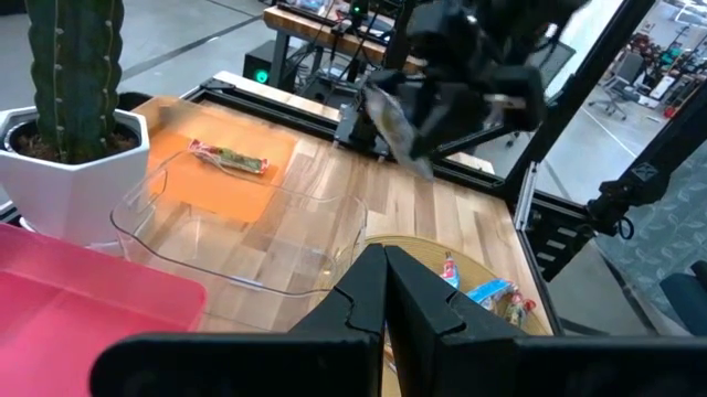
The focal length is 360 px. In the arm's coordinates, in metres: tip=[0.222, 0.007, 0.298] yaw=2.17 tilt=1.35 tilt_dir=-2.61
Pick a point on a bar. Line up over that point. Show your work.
Bar: at (393, 125)
Spot straight below the gripper: below the picture
Error right in the picture ≈ 0.040 m
Error up in the picture ≈ 0.254 m
Picture right, in the arm's axes = (cos(yaw), sin(yaw)) = (cos(2.17), sin(2.17)) = (-0.564, 0.826)
Picture up, in the arm's axes = (-sin(yaw), cos(yaw)) = (-0.826, -0.564)
Move = error right × picture right + error up × picture up = 0.040 × (-0.564, 0.826) + 0.254 × (-0.826, -0.564) = (-0.232, -0.110) m
Goal = tip + move = (0.222, 0.007) + (-0.232, -0.110) = (-0.010, -0.103) m
Length of the move = √((-0.232)² + (-0.110)²) = 0.257 m
Already lined up (within 0.02 m)? 0.257 ≥ 0.02, so no
